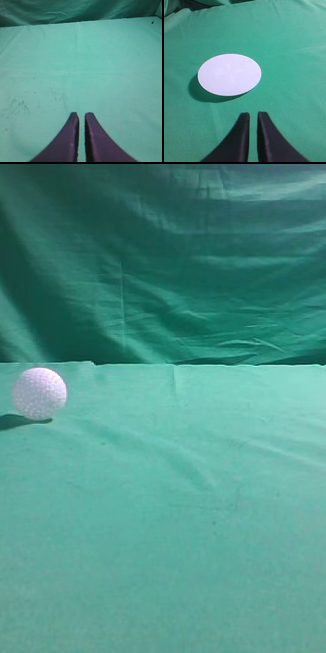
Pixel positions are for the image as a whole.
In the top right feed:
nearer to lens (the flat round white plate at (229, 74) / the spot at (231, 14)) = The flat round white plate at (229, 74)
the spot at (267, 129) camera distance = 4 inches
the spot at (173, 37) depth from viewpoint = 20 inches
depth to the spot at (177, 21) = 23 inches
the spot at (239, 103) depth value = 12 inches
